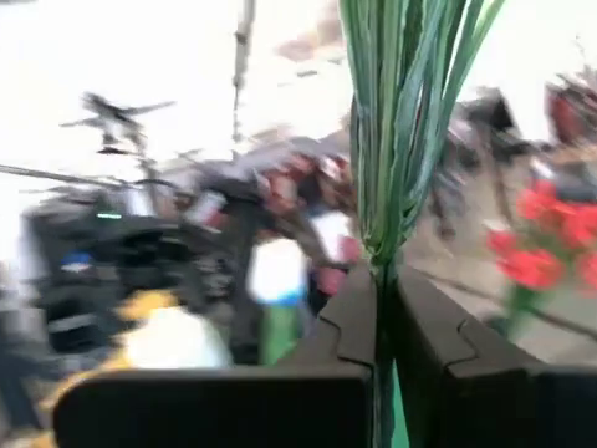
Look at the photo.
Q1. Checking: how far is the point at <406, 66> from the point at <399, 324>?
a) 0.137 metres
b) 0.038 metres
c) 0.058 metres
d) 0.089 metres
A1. c)

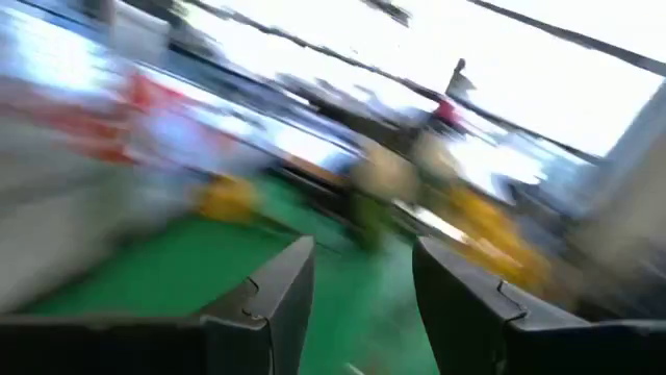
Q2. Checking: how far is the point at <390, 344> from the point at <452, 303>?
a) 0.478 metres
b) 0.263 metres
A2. a)

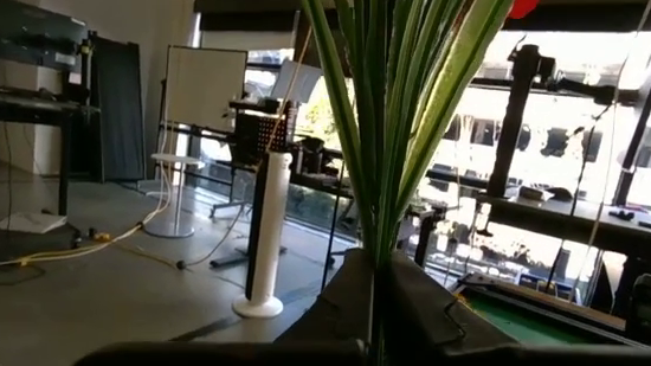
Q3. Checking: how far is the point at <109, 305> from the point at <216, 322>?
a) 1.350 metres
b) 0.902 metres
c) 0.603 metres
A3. c)

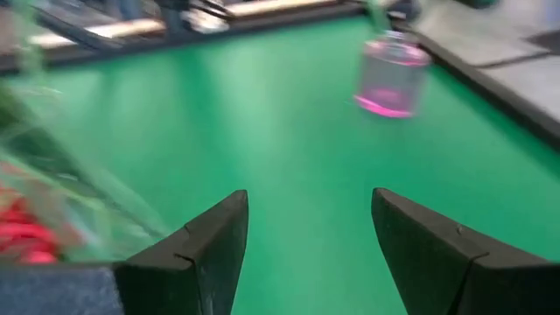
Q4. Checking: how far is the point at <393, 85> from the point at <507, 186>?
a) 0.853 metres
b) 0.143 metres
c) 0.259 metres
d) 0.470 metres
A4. b)

